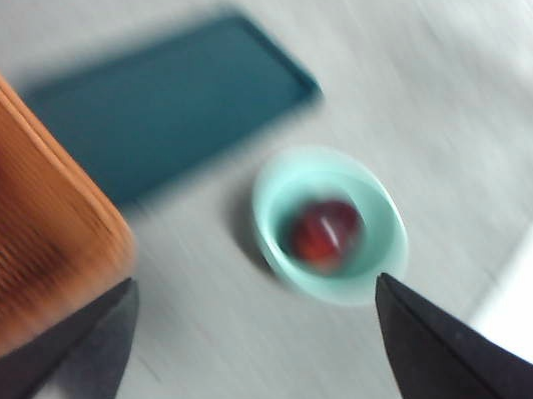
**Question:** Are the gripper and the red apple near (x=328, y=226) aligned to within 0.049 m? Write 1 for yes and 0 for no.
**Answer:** 0

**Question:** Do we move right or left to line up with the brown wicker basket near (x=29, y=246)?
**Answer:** left

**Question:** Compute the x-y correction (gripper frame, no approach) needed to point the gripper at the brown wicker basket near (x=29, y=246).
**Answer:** left by 0.164 m / down by 0.088 m

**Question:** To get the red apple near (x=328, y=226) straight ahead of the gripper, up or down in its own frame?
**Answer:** down

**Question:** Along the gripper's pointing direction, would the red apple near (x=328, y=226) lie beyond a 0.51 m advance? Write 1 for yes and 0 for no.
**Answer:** 0

